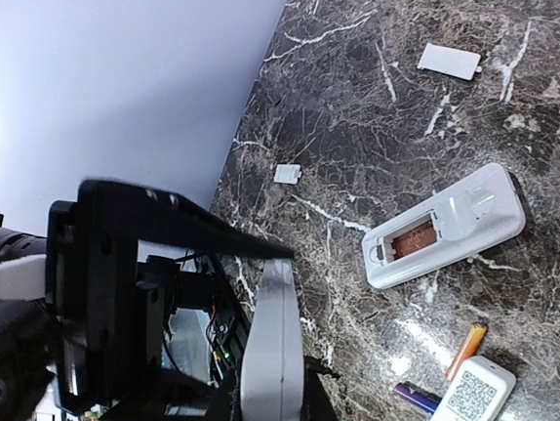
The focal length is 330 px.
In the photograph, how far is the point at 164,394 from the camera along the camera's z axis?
150mm

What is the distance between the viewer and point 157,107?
574 mm

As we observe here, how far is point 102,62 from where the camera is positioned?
500 mm

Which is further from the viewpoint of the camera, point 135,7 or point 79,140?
point 79,140

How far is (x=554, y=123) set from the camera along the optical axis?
6.24 inches

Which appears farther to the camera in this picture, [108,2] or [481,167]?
[108,2]

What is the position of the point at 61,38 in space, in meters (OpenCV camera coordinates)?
(-0.383, -0.305, 0.450)

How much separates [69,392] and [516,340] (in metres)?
0.24

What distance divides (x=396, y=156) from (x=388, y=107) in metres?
0.05

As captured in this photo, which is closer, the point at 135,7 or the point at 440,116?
the point at 440,116

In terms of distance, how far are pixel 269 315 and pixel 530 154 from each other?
0.19 metres

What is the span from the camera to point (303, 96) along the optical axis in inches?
16.93

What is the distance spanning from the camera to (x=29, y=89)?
45.8cm

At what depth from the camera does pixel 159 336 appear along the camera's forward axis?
0.17 m

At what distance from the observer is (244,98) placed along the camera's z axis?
0.63 metres

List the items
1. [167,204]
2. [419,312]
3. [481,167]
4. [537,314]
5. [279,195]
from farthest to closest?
[279,195] > [419,312] > [481,167] > [537,314] > [167,204]

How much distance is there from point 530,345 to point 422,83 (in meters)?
0.22

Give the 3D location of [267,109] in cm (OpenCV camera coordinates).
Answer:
(-1.9, -16.0, 51.6)

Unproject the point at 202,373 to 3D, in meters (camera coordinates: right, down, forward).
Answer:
(-0.138, 0.294, 0.543)

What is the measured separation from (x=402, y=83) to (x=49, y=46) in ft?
1.88

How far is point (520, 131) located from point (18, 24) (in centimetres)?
71.6

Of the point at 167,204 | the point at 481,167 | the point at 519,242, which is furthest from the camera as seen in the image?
the point at 481,167

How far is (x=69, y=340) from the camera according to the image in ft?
0.38
